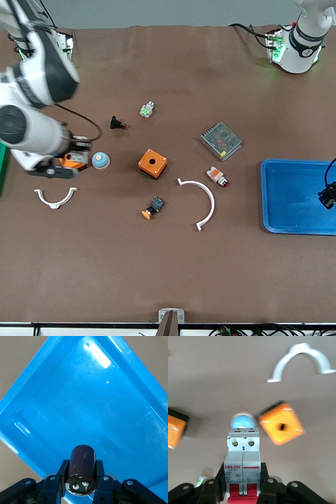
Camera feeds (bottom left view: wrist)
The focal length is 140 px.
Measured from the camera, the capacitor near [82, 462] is 13.2 cm away.
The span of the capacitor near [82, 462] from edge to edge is 2.6 cm.
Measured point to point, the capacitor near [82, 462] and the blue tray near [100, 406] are 12.0 cm apart.
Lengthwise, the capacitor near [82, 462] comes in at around 5.0 cm.
